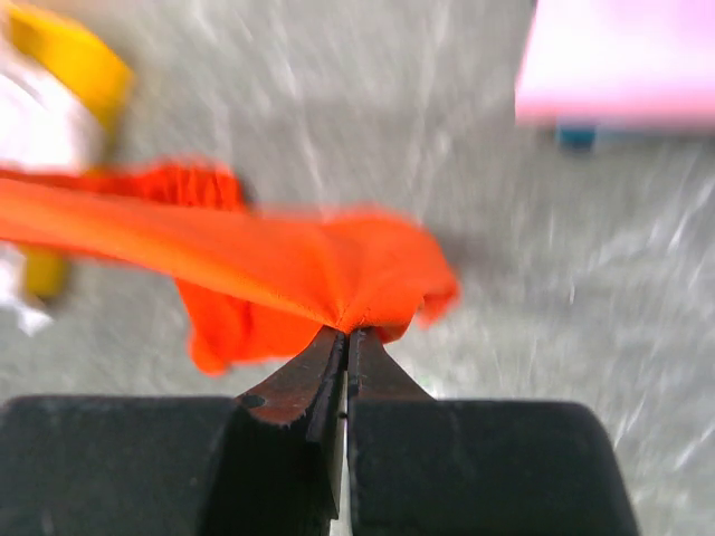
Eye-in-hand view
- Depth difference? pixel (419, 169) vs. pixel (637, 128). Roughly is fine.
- 7 cm.
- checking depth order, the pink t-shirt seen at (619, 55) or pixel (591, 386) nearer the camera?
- The pink t-shirt seen at (619, 55).
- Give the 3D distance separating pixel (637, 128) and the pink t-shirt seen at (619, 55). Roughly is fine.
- 8 cm.
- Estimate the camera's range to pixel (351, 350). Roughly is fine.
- 11 cm.
